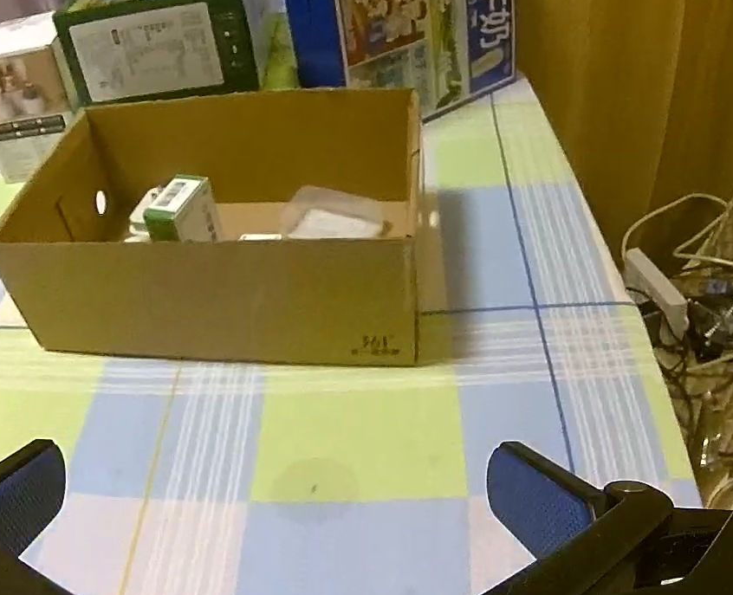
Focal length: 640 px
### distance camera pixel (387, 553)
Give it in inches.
15.6 in

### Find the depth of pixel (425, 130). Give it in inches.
29.7 in

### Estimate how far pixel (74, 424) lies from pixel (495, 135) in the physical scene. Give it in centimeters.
55.2 cm

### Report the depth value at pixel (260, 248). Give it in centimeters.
42.8 cm

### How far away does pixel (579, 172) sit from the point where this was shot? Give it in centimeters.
99.9 cm

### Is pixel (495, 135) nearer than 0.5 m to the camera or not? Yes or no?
No

